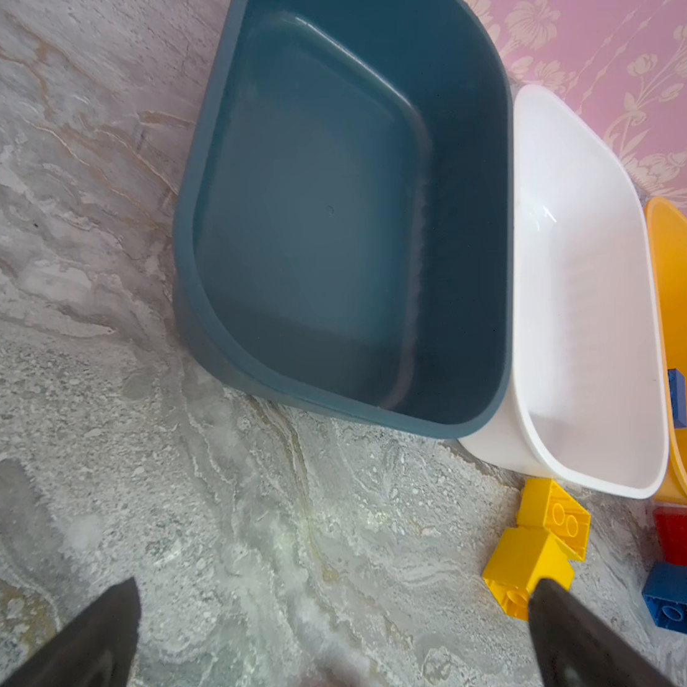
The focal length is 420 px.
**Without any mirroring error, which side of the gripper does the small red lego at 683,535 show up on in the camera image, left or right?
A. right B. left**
A

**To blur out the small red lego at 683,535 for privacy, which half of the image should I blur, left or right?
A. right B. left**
A

